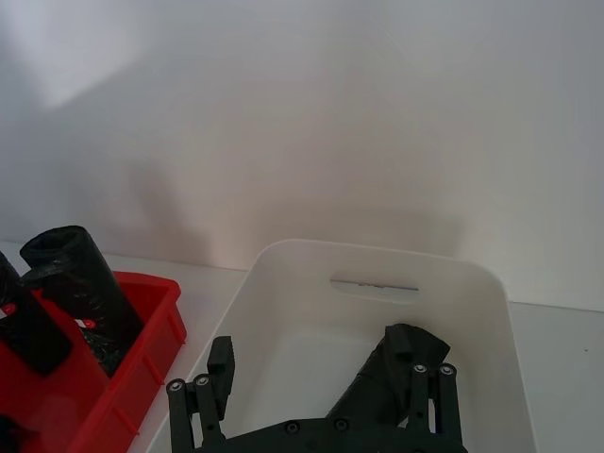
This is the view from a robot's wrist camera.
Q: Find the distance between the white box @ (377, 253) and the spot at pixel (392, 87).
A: 5.4 in.
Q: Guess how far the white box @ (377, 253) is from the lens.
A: 12.6 in.
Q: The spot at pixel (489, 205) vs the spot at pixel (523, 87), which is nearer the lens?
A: The spot at pixel (523, 87).
